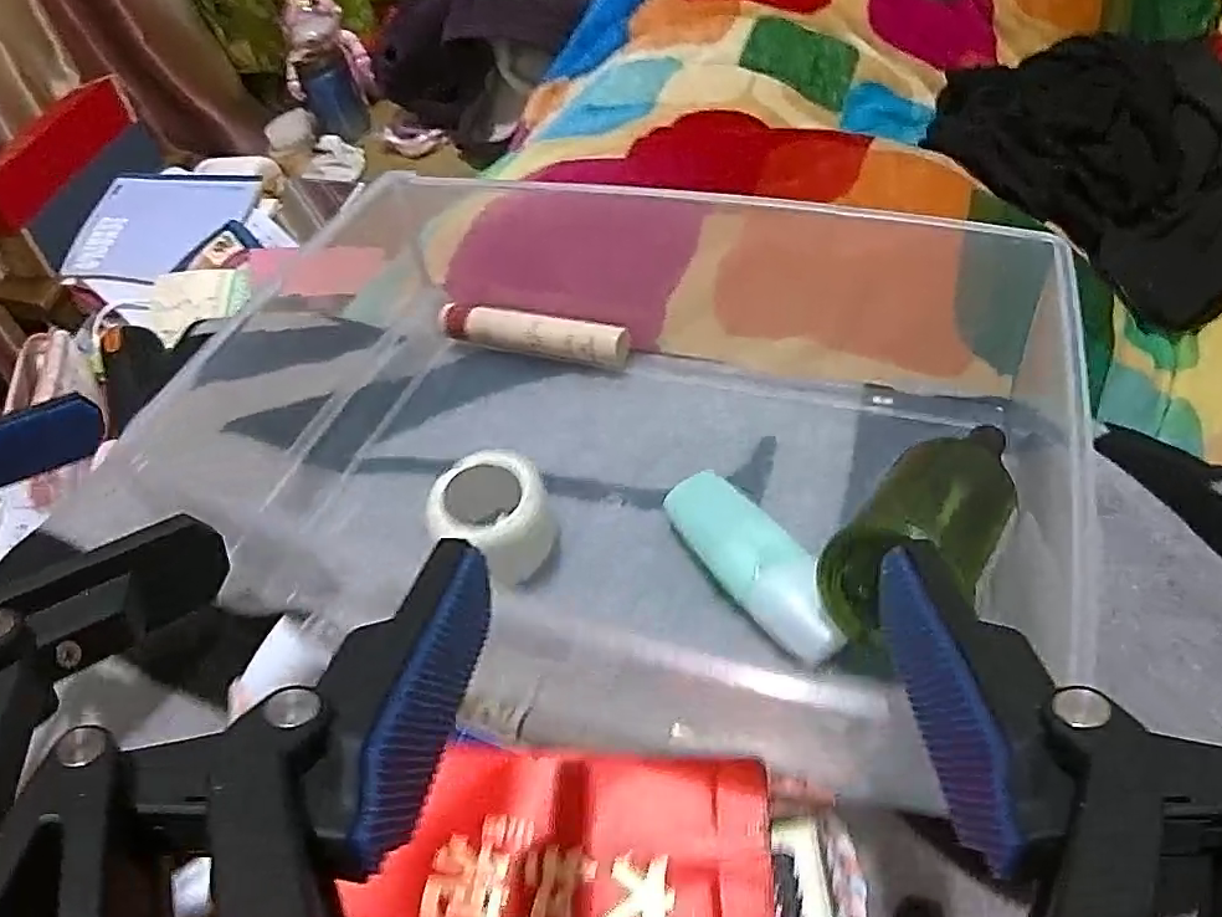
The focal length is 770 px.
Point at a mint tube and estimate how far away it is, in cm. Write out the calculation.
Pixel: (751, 562)
Edges: (729, 597), (789, 534)
Apparent size = sqrt((789 - 729)^2 + (597 - 534)^2) = 87 px
True size: about 2.5 cm
Distance = focal length * true size / apparent size = 770 * 2.5 / 87 = 22.1 cm
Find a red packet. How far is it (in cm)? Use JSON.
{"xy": [571, 872], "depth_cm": 13.8}
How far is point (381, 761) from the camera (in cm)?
6.9
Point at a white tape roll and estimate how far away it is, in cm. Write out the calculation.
Pixel: (493, 515)
Edges: (445, 471), (552, 554)
Apparent size = sqrt((552 - 445)^2 + (554 - 471)^2) = 135 px
True size: about 4.2 cm
Distance = focal length * true size / apparent size = 770 * 4.2 / 135 = 24.0 cm
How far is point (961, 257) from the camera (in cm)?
23.2
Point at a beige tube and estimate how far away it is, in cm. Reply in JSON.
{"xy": [540, 334], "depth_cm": 30.1}
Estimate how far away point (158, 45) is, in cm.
139.6
